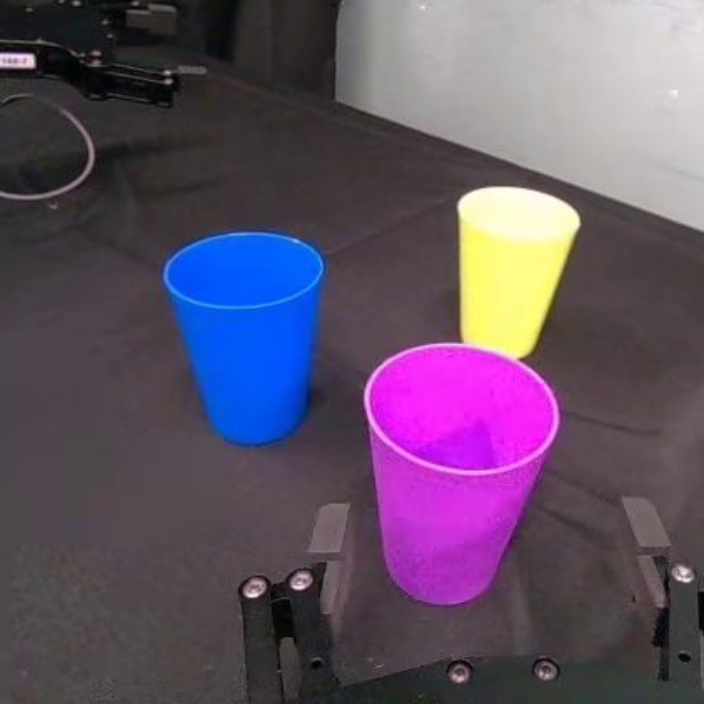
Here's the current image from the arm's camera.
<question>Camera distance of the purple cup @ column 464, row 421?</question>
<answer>10.1 in</answer>
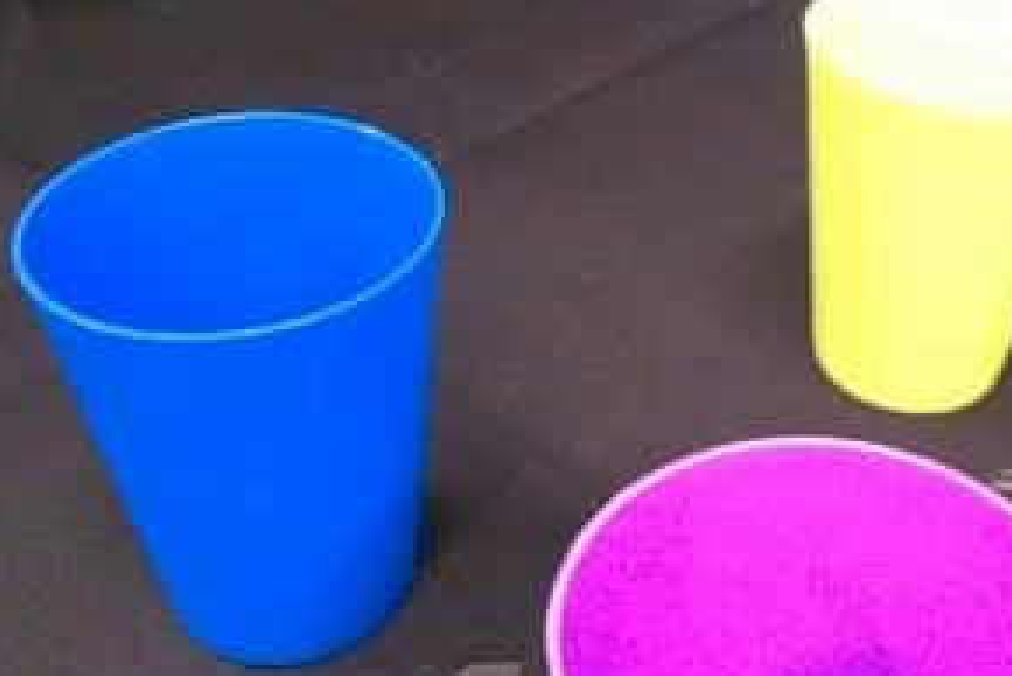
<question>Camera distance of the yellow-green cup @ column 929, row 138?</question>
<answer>10.1 in</answer>
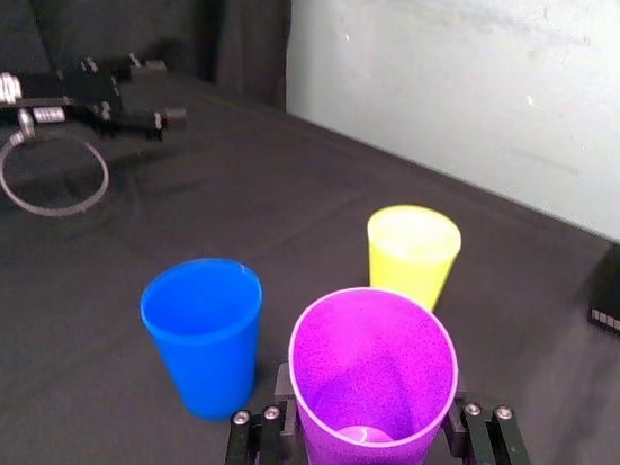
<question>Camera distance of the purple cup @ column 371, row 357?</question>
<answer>7.4 in</answer>
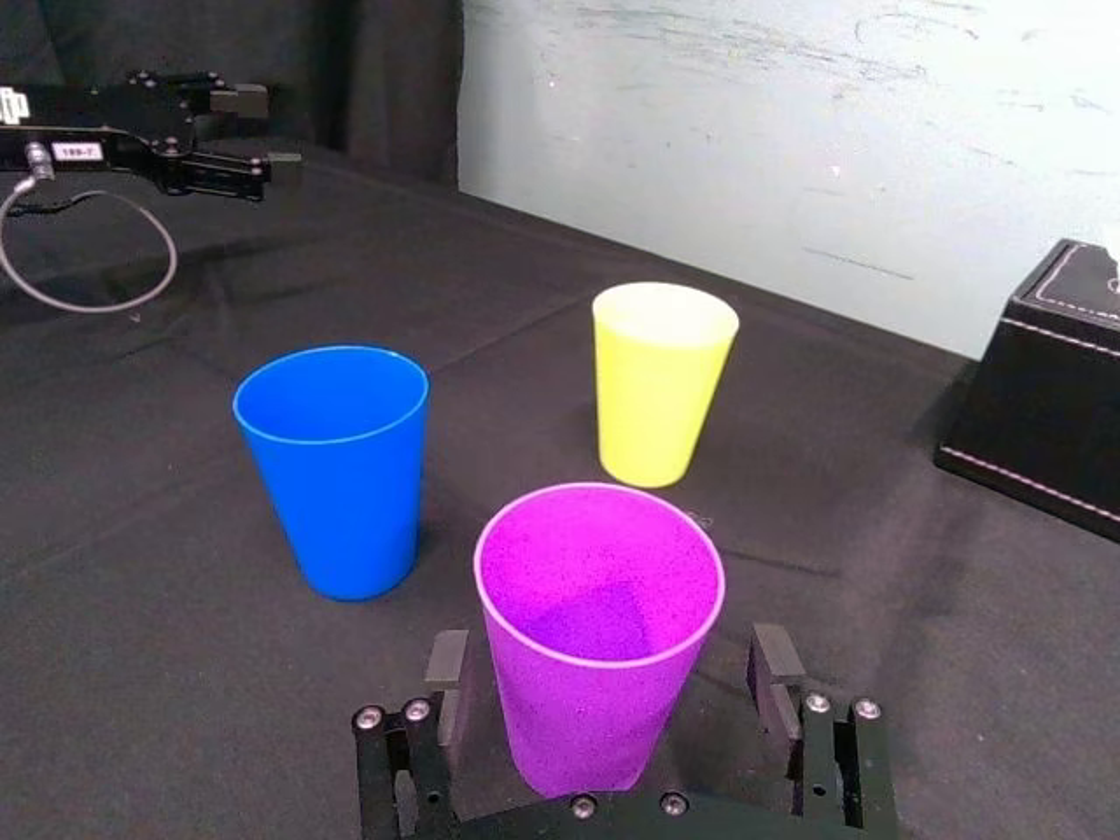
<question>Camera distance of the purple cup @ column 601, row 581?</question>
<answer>8.6 in</answer>
